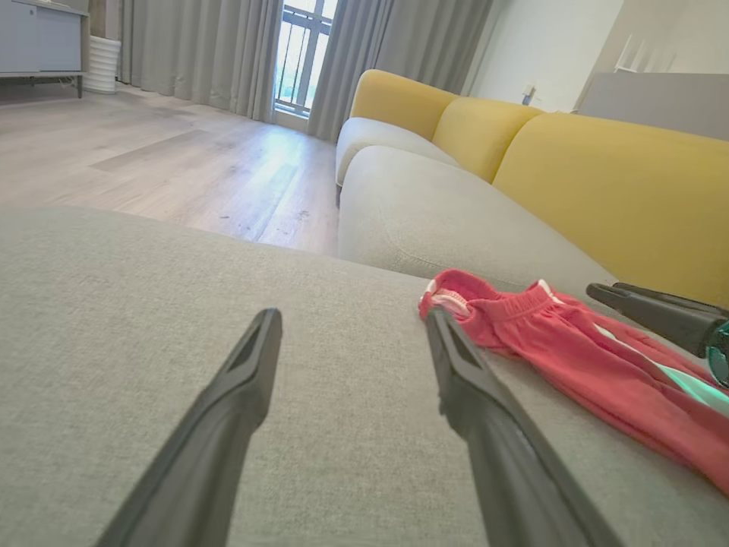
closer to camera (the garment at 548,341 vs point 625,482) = point 625,482
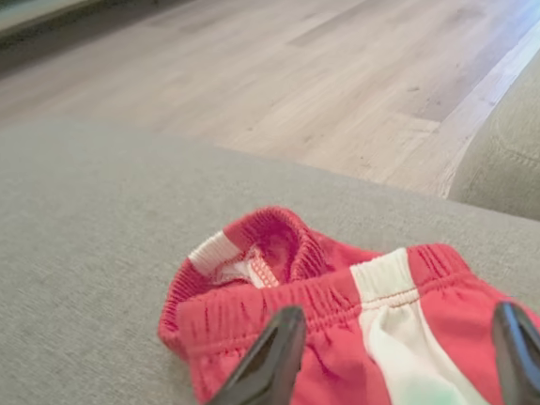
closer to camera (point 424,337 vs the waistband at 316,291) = point 424,337
